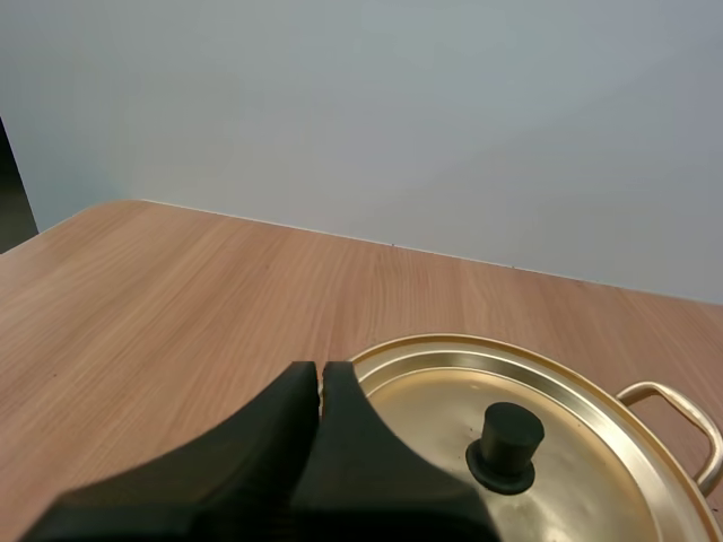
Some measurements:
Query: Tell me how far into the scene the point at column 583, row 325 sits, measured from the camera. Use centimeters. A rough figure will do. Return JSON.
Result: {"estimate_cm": 41}
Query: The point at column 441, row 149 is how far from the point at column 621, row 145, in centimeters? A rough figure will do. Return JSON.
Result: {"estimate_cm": 17}
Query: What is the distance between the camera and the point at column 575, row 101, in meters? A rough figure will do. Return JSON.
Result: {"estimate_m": 0.40}
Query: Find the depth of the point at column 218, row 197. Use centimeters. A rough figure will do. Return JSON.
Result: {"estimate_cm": 49}
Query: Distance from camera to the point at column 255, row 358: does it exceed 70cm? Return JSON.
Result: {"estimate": false}
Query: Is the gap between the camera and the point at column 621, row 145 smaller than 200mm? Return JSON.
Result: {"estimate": false}
